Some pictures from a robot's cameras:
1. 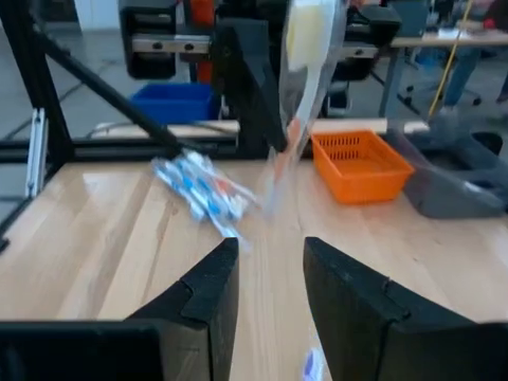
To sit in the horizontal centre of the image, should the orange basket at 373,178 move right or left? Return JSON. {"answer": "left"}
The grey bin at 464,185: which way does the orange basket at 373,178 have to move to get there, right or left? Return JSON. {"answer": "right"}
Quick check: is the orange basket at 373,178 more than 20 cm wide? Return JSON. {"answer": false}
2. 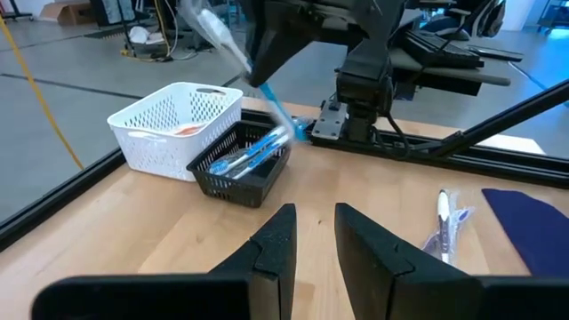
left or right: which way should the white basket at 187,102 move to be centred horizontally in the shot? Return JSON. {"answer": "right"}
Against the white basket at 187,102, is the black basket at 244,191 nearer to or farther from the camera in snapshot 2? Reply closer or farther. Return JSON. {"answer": "closer"}
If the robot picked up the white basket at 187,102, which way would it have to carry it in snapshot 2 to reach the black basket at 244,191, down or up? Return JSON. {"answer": "down"}
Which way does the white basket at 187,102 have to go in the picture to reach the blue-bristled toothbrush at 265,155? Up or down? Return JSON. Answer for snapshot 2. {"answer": "down"}
